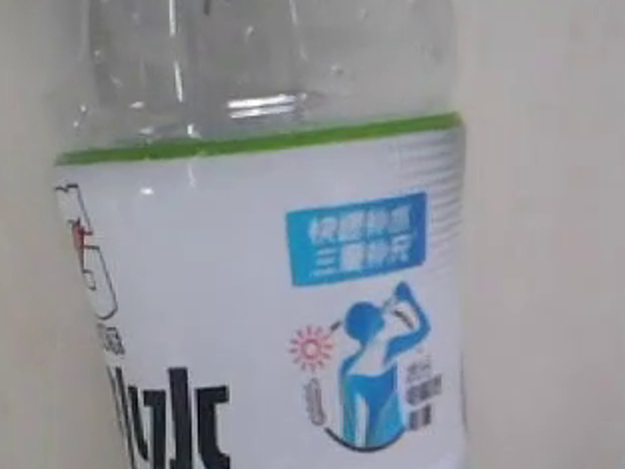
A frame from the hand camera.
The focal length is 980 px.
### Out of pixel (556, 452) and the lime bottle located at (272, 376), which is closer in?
the lime bottle located at (272, 376)

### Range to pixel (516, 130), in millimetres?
230 millimetres

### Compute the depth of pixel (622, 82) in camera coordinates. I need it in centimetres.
23.8 centimetres

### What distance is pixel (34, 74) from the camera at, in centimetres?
19.6 centimetres

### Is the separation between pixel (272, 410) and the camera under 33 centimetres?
yes

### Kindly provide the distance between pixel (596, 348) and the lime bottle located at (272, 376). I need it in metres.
0.127 metres

